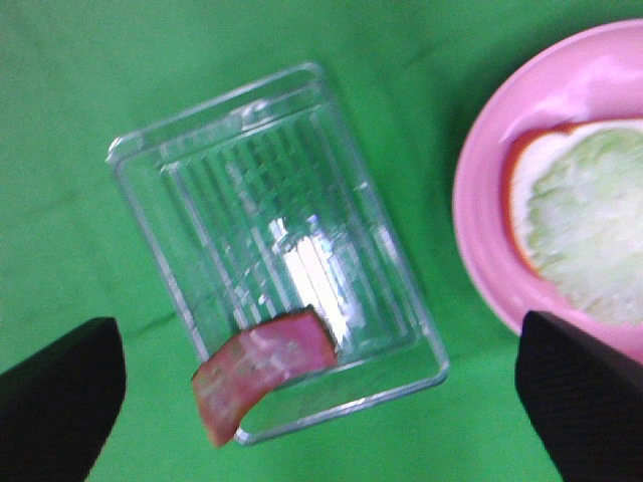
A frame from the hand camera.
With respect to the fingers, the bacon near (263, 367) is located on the left.
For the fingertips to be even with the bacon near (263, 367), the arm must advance 0.172 metres.
